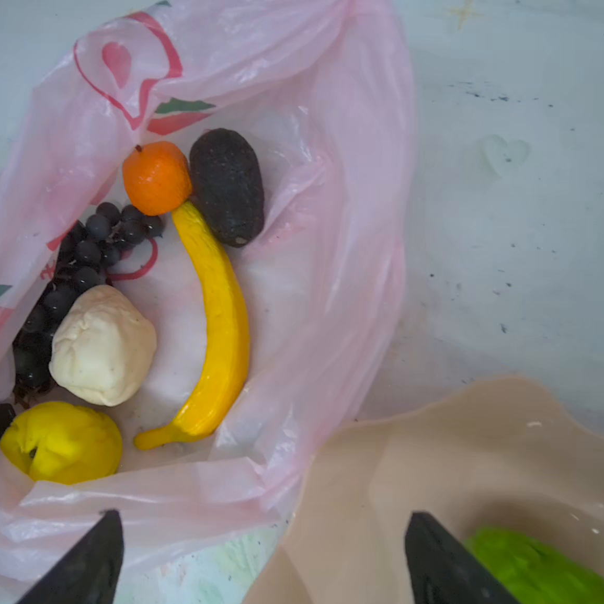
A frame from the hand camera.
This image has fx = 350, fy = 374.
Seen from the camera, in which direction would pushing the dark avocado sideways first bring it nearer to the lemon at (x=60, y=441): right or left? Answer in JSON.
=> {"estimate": "left"}
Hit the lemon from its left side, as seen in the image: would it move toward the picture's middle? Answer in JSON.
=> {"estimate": "yes"}
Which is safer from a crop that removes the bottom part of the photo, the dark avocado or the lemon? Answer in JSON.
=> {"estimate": "the dark avocado"}
